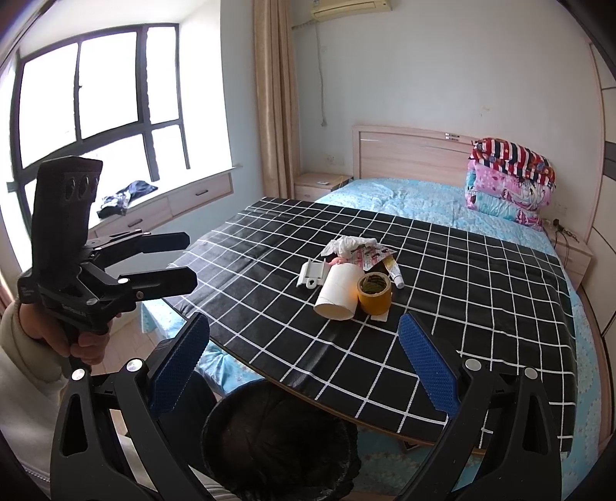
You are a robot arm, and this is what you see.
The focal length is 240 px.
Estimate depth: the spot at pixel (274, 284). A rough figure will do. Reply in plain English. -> The depth of the spot at pixel (274, 284) is 40cm.
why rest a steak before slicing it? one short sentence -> Resting lets the meat hold on to more of its juices when cut.
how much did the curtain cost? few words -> Can't tell from a photo
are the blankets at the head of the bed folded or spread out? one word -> Folded
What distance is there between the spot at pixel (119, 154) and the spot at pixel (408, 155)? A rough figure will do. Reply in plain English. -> A string stretched from the spot at pixel (119, 154) to the spot at pixel (408, 155) would measure 248cm.
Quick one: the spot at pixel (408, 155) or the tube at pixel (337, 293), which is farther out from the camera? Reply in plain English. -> Between the tube at pixel (337, 293) and the spot at pixel (408, 155), the more distant from the lens is the spot at pixel (408, 155).
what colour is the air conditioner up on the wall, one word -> Cream
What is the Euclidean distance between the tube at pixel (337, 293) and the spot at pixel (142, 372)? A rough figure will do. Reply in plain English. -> The tube at pixel (337, 293) and the spot at pixel (142, 372) are 28cm apart.
